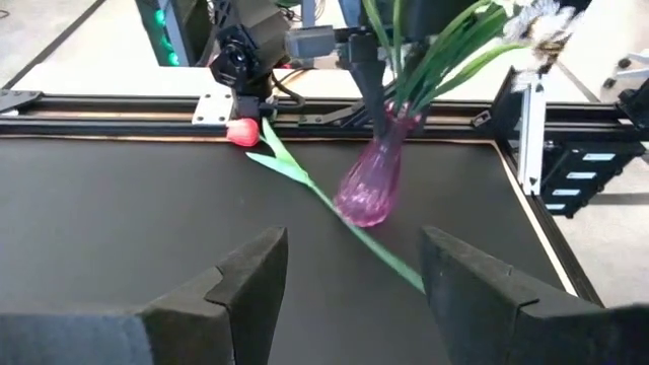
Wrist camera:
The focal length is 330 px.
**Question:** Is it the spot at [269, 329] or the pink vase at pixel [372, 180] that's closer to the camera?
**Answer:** The spot at [269, 329]

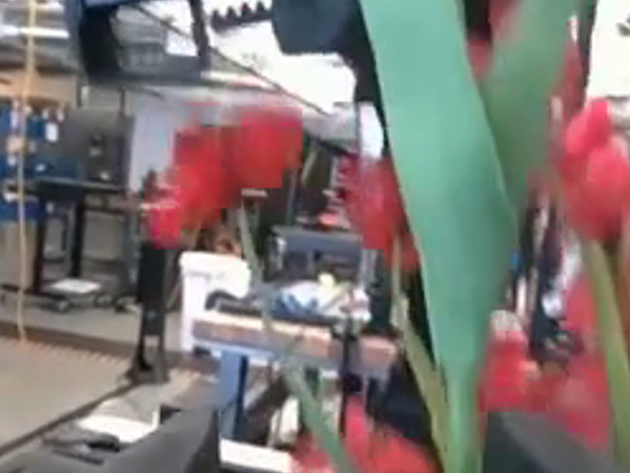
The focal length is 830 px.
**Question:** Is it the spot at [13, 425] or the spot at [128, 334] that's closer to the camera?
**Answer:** The spot at [13, 425]

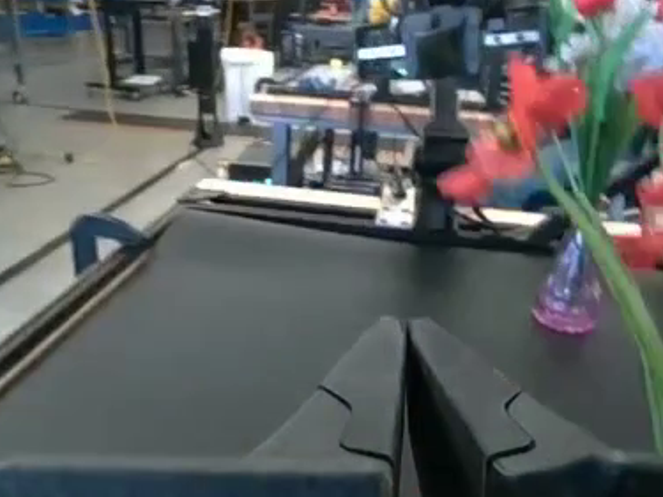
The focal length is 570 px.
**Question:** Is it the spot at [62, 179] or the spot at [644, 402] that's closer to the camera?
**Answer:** The spot at [644, 402]

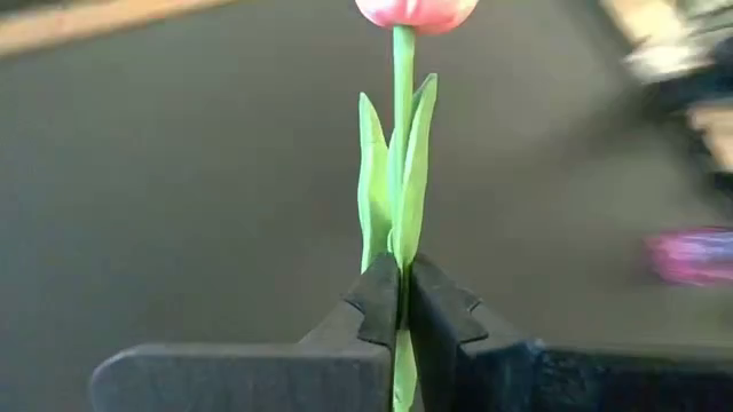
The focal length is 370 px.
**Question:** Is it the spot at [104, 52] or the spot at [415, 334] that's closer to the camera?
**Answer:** The spot at [415, 334]

